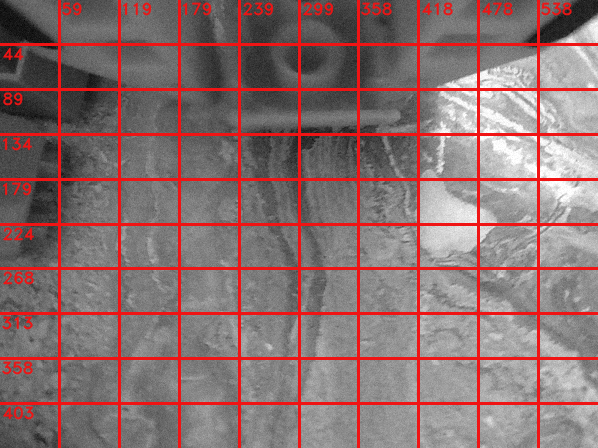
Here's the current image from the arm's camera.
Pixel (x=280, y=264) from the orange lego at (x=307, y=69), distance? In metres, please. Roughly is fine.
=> 0.04
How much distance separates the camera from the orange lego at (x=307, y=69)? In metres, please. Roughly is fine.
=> 0.08
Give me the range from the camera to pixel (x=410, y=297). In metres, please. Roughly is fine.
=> 0.09
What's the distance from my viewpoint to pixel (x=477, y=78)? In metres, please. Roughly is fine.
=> 0.09
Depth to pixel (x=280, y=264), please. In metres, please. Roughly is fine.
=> 0.09
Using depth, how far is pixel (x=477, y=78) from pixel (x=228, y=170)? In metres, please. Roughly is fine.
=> 0.07
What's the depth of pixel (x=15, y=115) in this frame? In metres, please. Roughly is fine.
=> 0.09
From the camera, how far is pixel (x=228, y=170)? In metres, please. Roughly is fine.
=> 0.09
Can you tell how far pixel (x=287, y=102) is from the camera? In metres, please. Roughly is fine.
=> 0.07
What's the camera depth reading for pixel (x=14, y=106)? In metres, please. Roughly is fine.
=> 0.09
